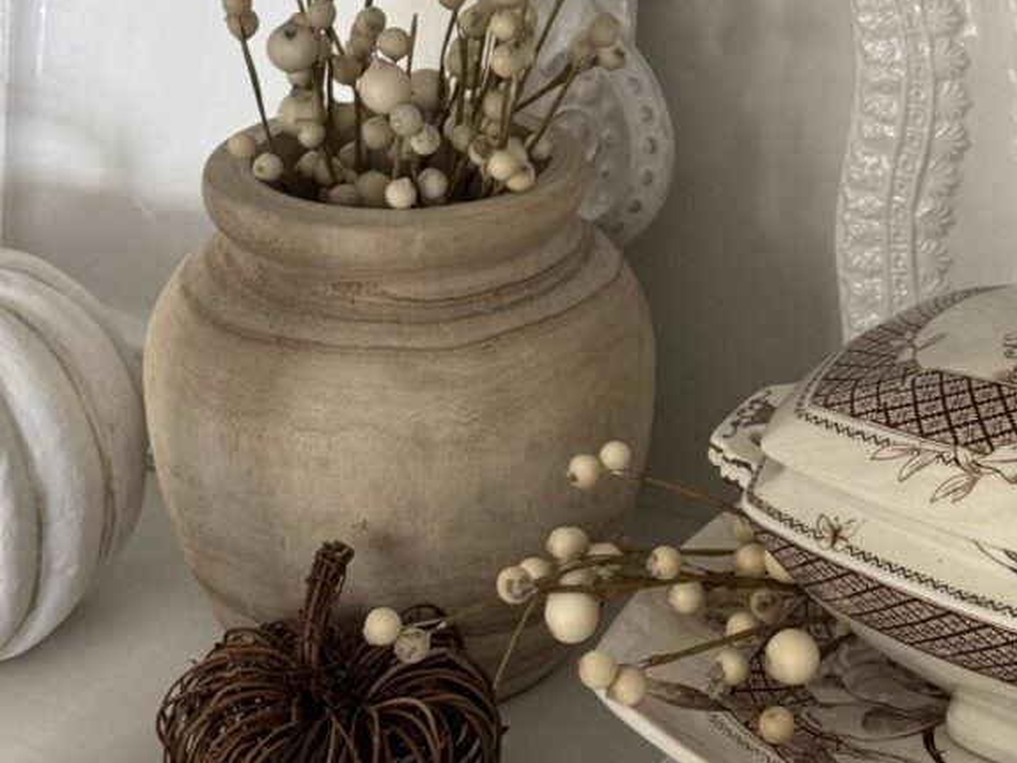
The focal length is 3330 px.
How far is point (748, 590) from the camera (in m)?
0.985
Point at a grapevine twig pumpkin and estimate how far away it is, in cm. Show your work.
Pixel: (326, 740)
Edges: (163, 747), (498, 737)
Apparent size = √((498 − 163)² + (747 − 737)²) = 335 px
True size ≈ 9.9 cm
Distance from the camera = focal length × true size / apparent size = 3330 × 9.9 / 335 = 98.4 cm
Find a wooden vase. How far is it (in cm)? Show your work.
Pixel: (395, 392)
Edges: (151, 436), (652, 349)
Apparent size = √((652 − 151)² + (436 − 349)²) = 508 px
True size ≈ 15.9 cm
Distance from the camera = focal length × true size / apparent size = 3330 × 15.9 / 508 = 104.2 cm
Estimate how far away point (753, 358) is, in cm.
118.7
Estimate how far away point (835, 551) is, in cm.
90.6
